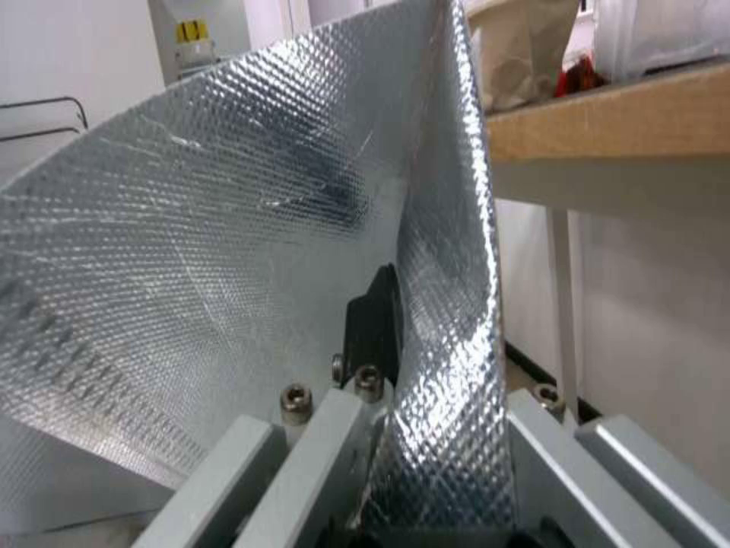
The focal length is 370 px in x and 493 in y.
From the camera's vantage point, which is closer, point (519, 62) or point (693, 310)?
point (519, 62)

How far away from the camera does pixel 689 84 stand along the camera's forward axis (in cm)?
11.7

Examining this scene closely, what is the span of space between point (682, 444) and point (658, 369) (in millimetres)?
133

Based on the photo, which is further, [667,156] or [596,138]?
[596,138]

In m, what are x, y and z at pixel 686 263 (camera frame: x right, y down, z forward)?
(0.677, -0.019, 0.774)

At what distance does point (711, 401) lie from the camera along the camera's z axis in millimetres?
771

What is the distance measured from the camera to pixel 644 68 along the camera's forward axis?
0.224m

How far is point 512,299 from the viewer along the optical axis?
4.664 feet

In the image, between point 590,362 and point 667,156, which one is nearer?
point 667,156

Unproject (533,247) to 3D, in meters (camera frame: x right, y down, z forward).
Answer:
(0.568, -0.071, 1.256)

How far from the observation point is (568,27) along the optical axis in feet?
0.927

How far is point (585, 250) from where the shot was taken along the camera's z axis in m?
1.033

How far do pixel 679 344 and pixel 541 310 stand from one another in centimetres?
46.6

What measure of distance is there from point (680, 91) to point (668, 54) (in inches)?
5.30

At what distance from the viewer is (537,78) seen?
0.303 m

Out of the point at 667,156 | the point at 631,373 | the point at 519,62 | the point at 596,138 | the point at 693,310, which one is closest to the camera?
the point at 667,156

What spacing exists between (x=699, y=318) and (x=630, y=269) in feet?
0.546

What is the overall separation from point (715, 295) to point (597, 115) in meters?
0.837

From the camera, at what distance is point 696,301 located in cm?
76.3

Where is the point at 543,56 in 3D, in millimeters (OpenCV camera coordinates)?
(141, -131, 292)

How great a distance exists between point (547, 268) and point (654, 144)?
3.849 feet

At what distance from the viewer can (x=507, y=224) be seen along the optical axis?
1375mm

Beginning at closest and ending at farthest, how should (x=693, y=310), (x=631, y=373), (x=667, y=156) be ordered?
1. (x=667, y=156)
2. (x=693, y=310)
3. (x=631, y=373)
